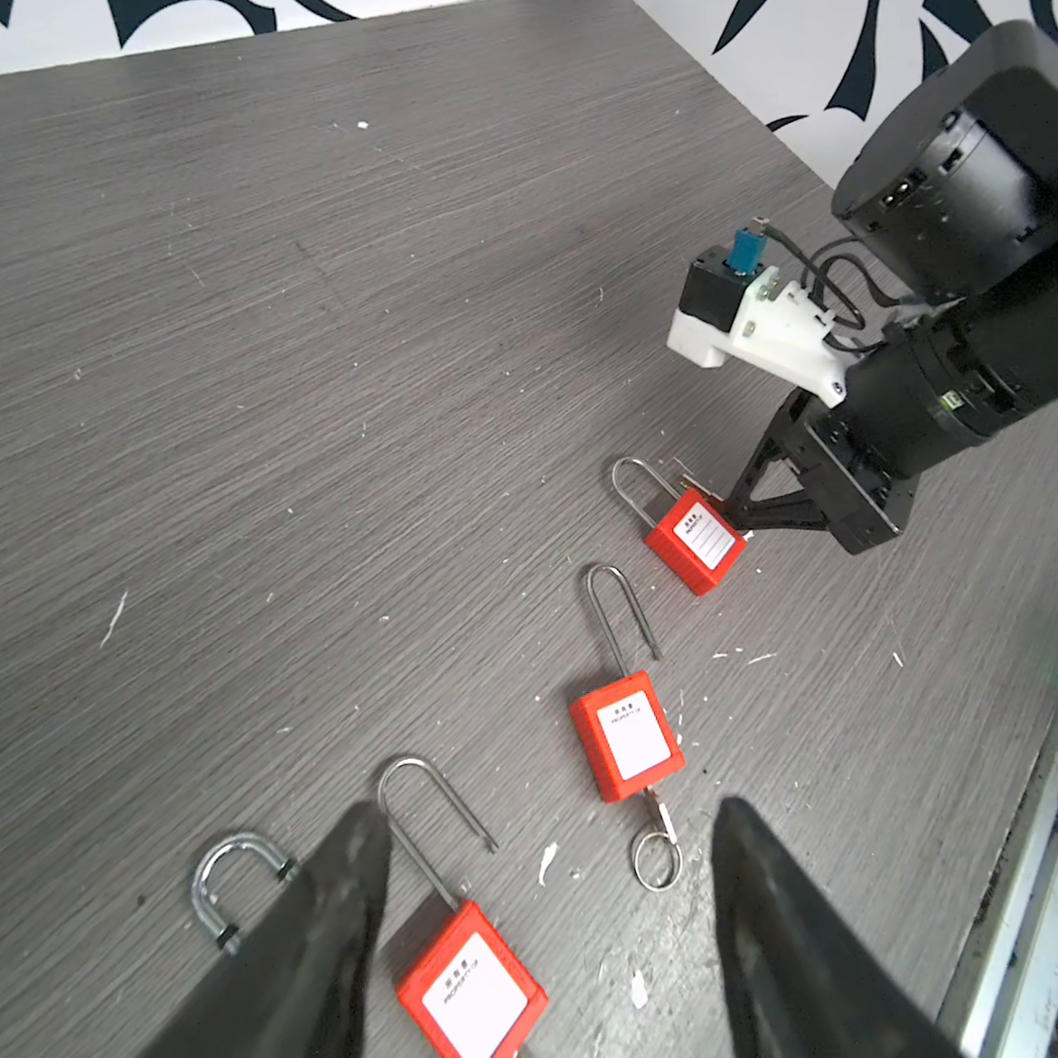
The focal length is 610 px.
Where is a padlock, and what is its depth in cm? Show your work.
Pixel: (693, 540)
Edge pixels: (646, 543), (700, 491)
Span in pixels = √((700 - 646)² + (543 - 491)²) = 75 px
Actual span ≈ 4.4 cm
Distance = focal length × actual span / span in pixels = 610 × 4.4 / 75 = 35.8 cm
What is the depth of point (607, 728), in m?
0.28
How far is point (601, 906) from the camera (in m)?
0.27
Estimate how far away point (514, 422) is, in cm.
37.2
